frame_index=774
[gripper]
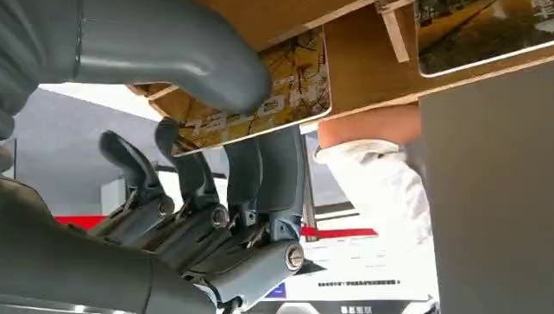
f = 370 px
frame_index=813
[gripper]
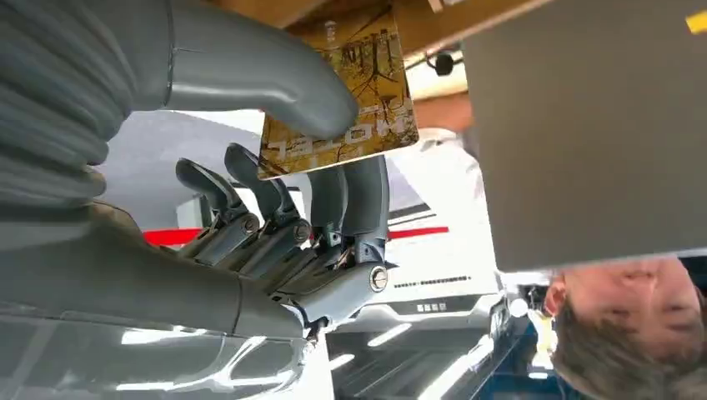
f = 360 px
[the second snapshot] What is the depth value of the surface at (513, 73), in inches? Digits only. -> 12.1
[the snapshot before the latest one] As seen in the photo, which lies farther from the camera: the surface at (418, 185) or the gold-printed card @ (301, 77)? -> surface at (418, 185)
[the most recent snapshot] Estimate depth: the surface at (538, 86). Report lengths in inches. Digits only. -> 11.5
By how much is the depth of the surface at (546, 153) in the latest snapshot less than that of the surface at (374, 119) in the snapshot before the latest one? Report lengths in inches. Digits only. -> 11.0
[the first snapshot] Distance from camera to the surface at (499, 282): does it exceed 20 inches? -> no
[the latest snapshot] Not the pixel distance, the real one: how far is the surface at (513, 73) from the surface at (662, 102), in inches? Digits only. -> 4.2
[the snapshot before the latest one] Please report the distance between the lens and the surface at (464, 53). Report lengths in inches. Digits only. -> 4.1
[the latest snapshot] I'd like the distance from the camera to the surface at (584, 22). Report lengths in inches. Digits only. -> 11.4
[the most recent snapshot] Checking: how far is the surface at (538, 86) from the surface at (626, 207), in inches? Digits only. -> 4.7
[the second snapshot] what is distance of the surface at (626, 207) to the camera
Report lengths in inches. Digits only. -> 9.0
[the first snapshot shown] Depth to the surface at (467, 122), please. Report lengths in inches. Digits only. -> 11.6
